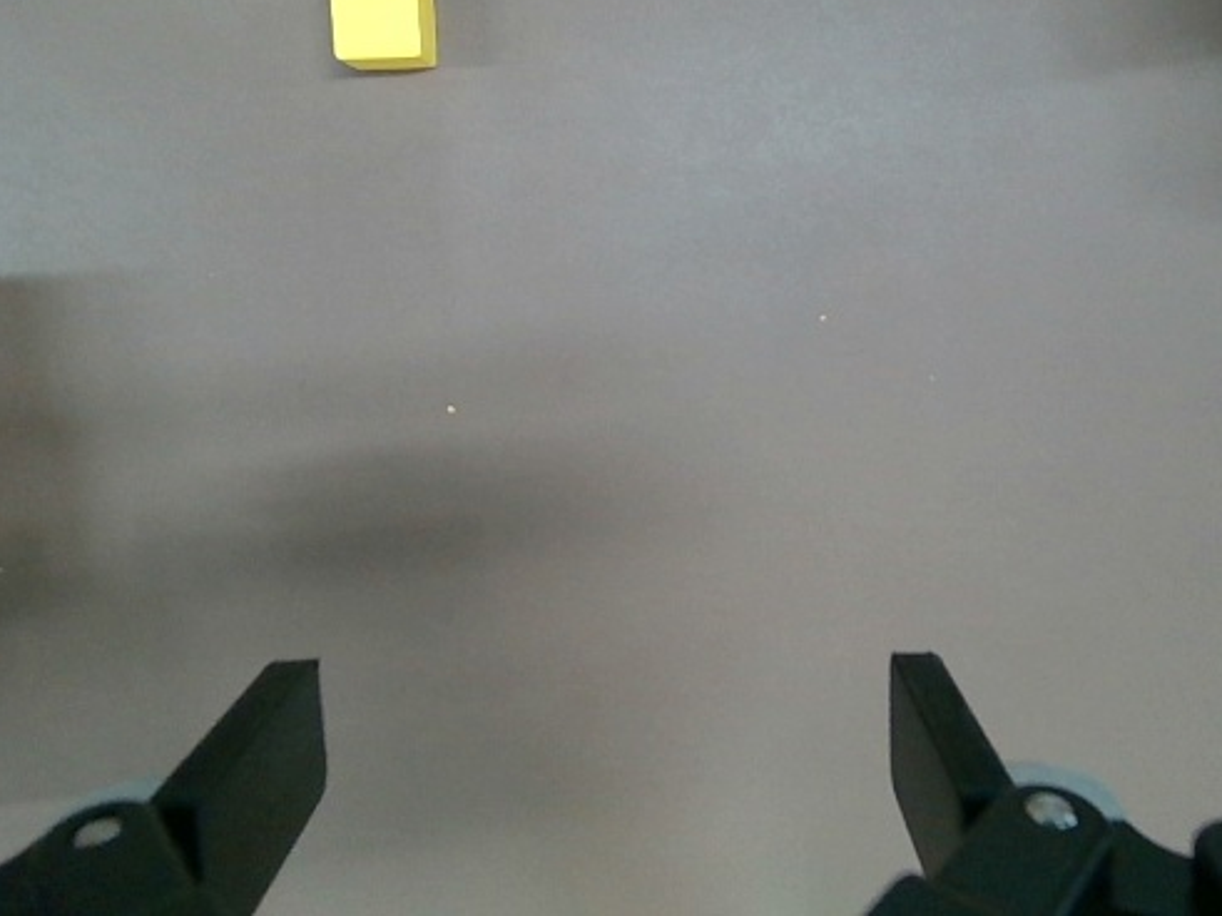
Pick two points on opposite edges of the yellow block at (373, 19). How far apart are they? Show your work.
Real span ≈ 5.6 cm
Edges: (333, 22), (435, 16)
Span in the image = √((435 - 333)² + (22 - 16)²) = 102 px
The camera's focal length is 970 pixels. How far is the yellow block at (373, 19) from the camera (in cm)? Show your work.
Depth = focal length × real span / span in the image = 970 × 5.6 / 102 = 53.3 cm
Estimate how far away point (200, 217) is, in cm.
59.9
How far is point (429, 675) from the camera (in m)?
0.637
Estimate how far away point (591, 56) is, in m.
0.594
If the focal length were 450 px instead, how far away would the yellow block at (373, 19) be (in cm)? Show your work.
Depth = focal length × real span / span in the image = 450 × 5.6 / 102 = 24.7 cm
